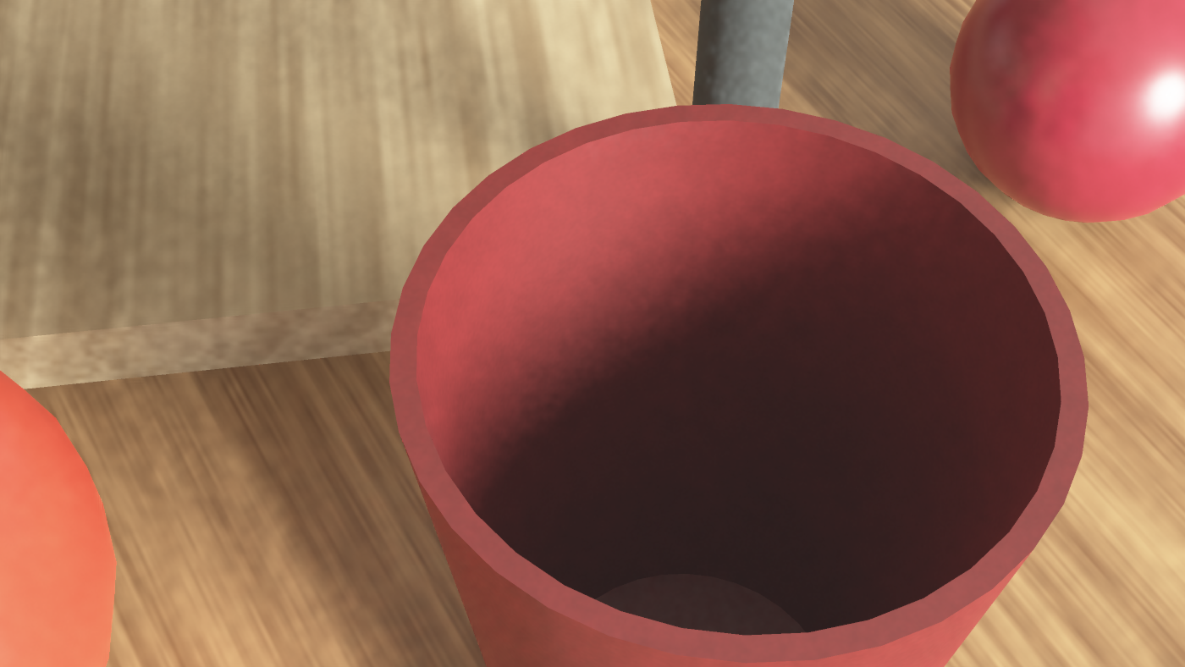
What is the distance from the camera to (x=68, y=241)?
29.9 centimetres

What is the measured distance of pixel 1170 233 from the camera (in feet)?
1.062

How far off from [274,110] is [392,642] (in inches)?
4.61

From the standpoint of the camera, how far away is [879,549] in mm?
233

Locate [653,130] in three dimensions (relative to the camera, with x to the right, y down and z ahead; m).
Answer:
(0.008, -0.026, 0.200)

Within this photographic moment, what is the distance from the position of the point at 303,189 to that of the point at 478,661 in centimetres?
10.2

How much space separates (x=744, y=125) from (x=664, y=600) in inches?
3.81

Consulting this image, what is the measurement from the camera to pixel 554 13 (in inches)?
13.41

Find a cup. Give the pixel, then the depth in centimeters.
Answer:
[733, 397], 23.7 centimeters

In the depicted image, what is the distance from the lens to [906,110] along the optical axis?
34.5 centimetres

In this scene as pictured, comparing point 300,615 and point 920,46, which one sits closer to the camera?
point 300,615

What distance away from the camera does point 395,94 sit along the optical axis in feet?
1.065

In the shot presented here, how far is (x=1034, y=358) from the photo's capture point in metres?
0.184

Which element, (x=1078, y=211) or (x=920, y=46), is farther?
(x=920, y=46)

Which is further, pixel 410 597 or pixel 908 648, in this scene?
pixel 410 597

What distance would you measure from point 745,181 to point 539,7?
147 mm

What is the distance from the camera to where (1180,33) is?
28.3cm

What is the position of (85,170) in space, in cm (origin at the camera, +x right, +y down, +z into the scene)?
(-10.0, -3.2, 31.0)
